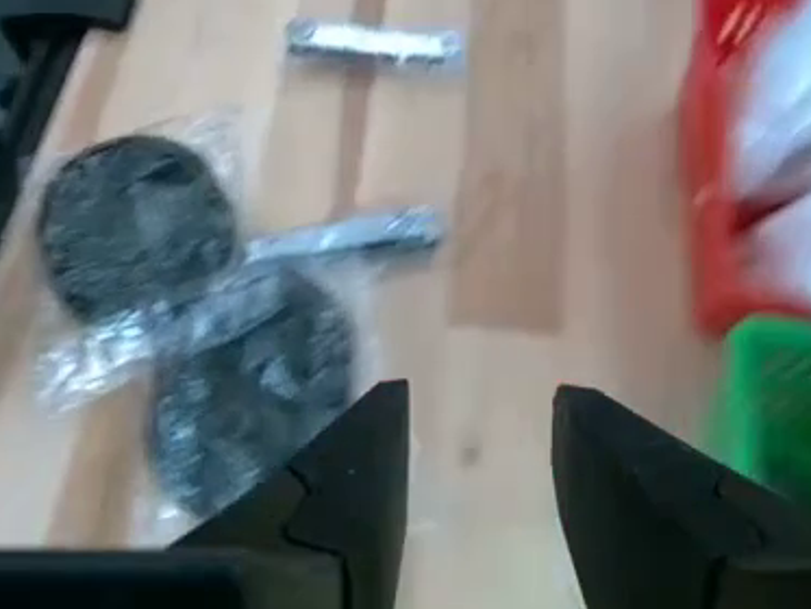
### Which way must you shift to be aligned with the thin silvery tube located at (x=338, y=235): left or right?
Pretty sure it's left.

### How far does the hand have to reach forward to get level with the thin silvery tube located at (x=338, y=235)? A rough figure will do.
177mm.

